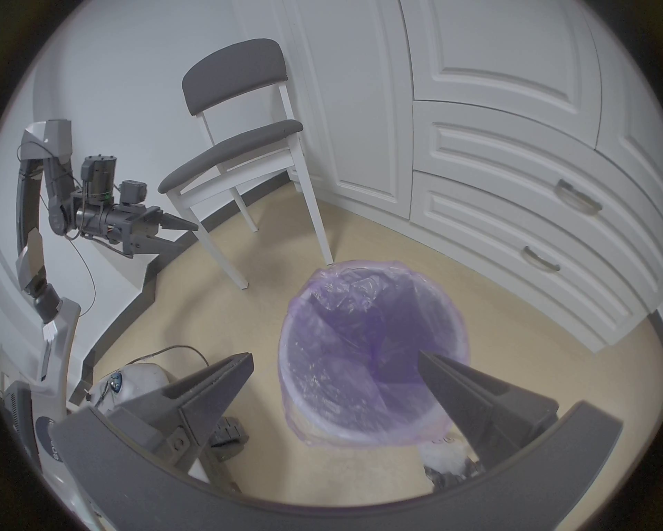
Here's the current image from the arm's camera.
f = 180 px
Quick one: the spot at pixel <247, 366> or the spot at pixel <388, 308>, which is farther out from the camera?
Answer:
The spot at pixel <388, 308>.
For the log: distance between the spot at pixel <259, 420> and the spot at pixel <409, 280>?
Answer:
46.4 cm.
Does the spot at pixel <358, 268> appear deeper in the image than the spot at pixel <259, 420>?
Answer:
No.
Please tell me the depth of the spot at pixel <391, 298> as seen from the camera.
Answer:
26.0 cm.
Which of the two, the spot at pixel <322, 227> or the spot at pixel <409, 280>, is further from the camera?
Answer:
The spot at pixel <322, 227>.
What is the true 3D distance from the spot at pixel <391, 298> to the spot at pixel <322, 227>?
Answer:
32.1 cm.
